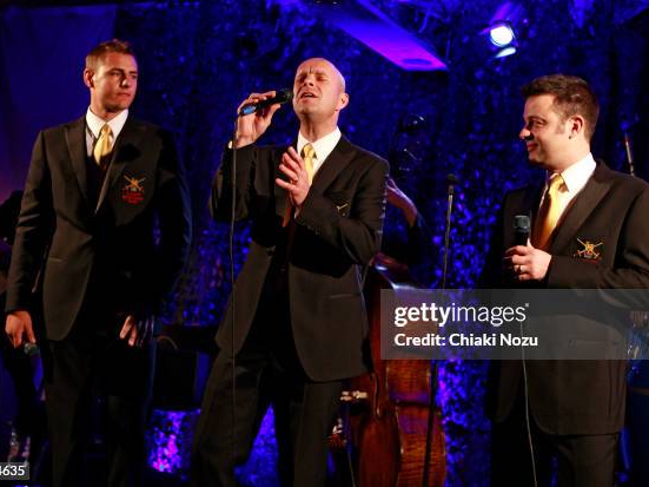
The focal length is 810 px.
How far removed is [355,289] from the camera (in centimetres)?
292

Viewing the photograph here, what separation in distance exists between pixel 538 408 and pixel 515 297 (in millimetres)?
388

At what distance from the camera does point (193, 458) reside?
2817mm

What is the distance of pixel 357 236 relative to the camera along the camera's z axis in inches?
109

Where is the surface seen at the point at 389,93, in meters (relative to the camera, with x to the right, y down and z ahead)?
(0.40, -0.92, 5.02)

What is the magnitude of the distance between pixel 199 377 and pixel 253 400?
6.47 ft

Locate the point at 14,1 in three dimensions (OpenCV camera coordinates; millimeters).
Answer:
(-2171, -1692, 5676)

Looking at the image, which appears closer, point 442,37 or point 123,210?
point 123,210

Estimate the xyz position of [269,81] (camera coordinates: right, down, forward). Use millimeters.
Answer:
(-355, -1034, 5207)

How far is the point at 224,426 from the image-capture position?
279 cm

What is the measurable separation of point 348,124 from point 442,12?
88 centimetres

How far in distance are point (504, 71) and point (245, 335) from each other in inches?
110

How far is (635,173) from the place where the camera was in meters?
4.49

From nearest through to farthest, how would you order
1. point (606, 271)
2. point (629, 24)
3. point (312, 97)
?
point (606, 271)
point (312, 97)
point (629, 24)

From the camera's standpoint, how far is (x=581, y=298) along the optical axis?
258cm

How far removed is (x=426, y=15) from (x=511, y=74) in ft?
2.08

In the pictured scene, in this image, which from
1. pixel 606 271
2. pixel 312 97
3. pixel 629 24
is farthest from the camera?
pixel 629 24

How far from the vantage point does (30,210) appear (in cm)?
319

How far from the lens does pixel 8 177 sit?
5524mm

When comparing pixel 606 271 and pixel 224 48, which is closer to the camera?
pixel 606 271

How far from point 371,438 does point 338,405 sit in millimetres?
829

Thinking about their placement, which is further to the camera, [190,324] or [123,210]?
[190,324]

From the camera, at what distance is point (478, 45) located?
489cm
